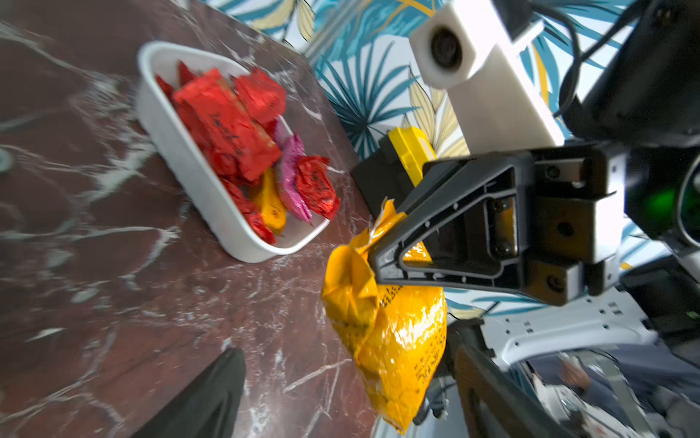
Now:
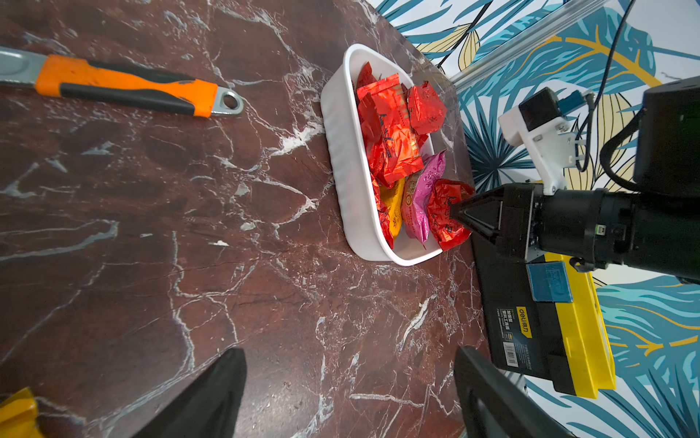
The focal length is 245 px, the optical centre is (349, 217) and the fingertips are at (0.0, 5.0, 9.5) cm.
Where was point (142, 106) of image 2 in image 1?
out of view
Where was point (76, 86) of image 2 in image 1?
out of view
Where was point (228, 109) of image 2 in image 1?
out of view
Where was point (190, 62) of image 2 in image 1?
out of view
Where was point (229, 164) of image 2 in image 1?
[21, 236]
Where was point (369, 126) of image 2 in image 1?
[198, 133]
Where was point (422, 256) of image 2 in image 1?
[309, 235]
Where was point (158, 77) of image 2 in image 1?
out of view
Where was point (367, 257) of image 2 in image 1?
[257, 259]
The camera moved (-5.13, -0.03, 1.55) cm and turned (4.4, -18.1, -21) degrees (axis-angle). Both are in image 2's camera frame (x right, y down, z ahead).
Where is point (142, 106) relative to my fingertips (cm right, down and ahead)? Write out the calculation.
In image 1: out of view, so can't triangulate
Depth ≈ 17.7 cm
Right of the camera ≈ -15.0 cm
Down from the camera ≈ -7.5 cm
Offset = (right, down, depth) - fingertips = (-15.0, -7.5, 17.7) - (0.0, 5.0, 9.5) = (-15.0, -12.5, 8.2) cm
Between the fingers? no
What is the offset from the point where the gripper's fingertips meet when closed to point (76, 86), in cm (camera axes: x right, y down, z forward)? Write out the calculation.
In image 1: out of view, so can't triangulate
Depth ≈ 15.1 cm
Right of the camera ≈ -16.9 cm
Down from the camera ≈ -7.6 cm
Offset = (right, down, depth) - fingertips = (-16.9, -7.6, 15.1) - (0.0, 5.0, 9.5) = (-16.9, -12.6, 5.6) cm
Between the fingers? no
